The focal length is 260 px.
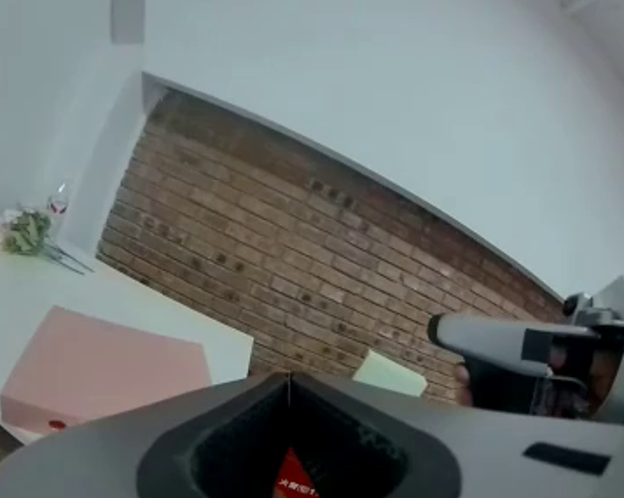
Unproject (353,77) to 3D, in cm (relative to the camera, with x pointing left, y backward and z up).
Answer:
(-15.6, -83.3, 60.1)

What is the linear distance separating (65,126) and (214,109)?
1.809 feet

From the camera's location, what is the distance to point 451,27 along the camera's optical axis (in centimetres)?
85.3

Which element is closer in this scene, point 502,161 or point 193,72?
point 193,72

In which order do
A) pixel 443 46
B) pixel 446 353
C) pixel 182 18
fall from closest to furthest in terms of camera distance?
pixel 182 18 → pixel 443 46 → pixel 446 353

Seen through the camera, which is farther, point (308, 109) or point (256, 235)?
point (256, 235)

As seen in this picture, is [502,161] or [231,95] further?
[502,161]

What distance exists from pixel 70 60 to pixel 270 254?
98.0cm

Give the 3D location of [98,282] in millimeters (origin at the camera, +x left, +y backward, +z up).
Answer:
(612, -622, -98)

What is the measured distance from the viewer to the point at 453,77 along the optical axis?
879mm

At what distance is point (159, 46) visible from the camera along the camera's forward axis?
71.8cm

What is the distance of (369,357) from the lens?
0.922m

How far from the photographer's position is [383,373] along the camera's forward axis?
3.013 feet

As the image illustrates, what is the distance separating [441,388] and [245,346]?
1077 millimetres

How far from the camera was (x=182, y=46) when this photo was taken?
734 millimetres

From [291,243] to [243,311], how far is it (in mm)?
335

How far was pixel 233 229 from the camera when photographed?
3.207 feet

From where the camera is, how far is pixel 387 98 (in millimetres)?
857

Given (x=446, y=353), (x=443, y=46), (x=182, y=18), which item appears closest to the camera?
(x=182, y=18)

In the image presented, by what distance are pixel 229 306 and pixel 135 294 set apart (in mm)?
392

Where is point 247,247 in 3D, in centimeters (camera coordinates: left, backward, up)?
(24.8, -99.2, 0.7)

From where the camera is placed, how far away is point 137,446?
5.1 cm

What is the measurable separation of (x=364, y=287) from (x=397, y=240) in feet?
0.779
